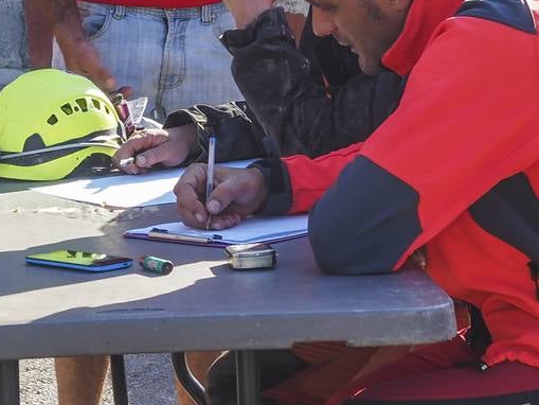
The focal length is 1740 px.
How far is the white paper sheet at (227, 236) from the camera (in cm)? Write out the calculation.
Endpoints: (127, 237), (307, 228)
Actual size ~ 29.4 cm
Size in pixels = sqrt((307 - 127)**2 + (237 - 228)**2) = 180 px
Distance from the camera = focal length * actual size / size in pixels = 1740 * 29.4 / 180 = 284.2 cm
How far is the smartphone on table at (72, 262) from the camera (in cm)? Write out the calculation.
Endpoints: (27, 255), (130, 267)
Actual size ~ 16.0 cm
Size in pixels = sqrt((130 - 27)**2 + (267 - 255)**2) = 104 px
Distance from the camera = focal length * actual size / size in pixels = 1740 * 16.0 / 104 = 267.7 cm
